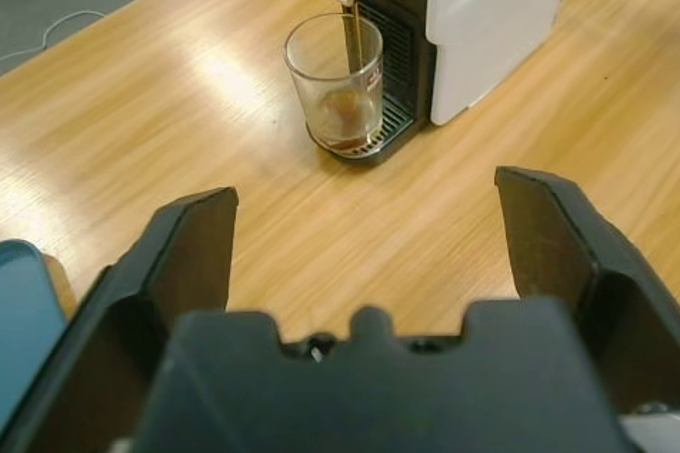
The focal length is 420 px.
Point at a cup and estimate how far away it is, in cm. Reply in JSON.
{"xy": [333, 53], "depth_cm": 34.9}
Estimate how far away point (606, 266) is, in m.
0.08
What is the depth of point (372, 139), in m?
0.37
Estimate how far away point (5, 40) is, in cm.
170.5
